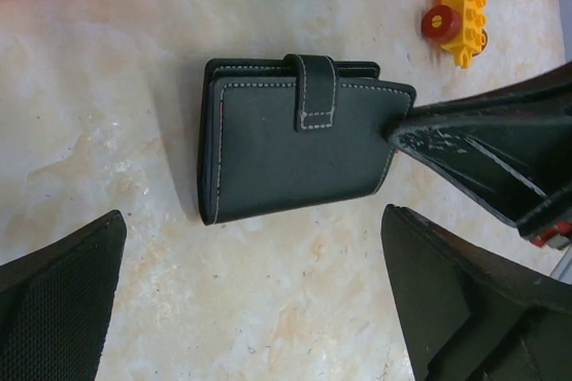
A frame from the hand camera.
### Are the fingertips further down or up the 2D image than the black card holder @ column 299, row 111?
Down.

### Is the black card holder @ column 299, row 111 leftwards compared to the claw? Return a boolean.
False

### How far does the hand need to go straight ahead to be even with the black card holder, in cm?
About 7.1 cm.

